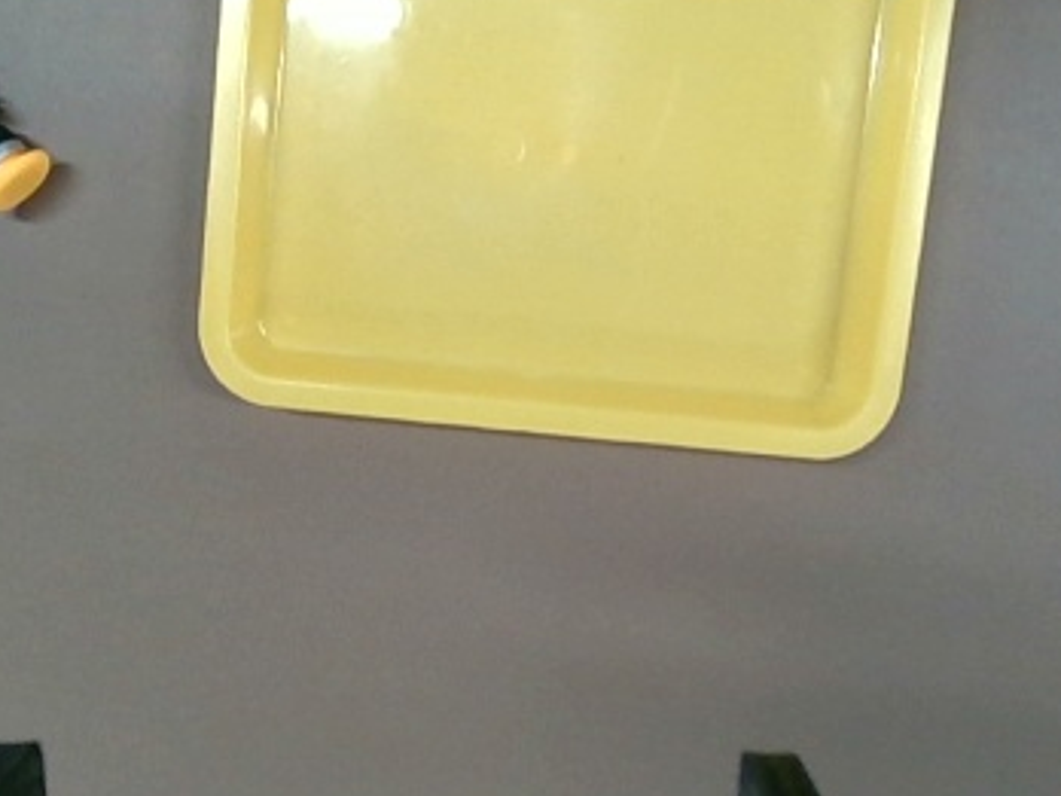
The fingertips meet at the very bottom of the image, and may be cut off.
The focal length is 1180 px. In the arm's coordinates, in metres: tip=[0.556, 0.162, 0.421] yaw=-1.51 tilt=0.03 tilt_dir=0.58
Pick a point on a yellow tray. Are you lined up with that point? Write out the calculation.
Yellow tray: pixel (571, 163)
Spot straight below the gripper: (462, 397)
Error right in the image ≈ 0.054 m
Error up in the image ≈ 0.112 m
Image right, in the arm's axes = (cos(yaw), sin(yaw)) = (cos(-1.51), sin(-1.51)) = (0.061, -0.998)
Image up, in the arm's axes = (-sin(yaw), cos(yaw)) = (0.998, 0.061)
Move = error right · image right + error up · image up = 0.054 · (0.061, -0.998) + 0.112 · (0.998, 0.061) = (0.115, -0.047) m
Target = tip + move = (0.556, 0.162) + (0.115, -0.047) = (0.671, 0.115) m
Length of the move = √(0.115² + (-0.047)²) = 0.124 m
Lined up (within 0.02 m)? 0.124 ≥ 0.02, so no
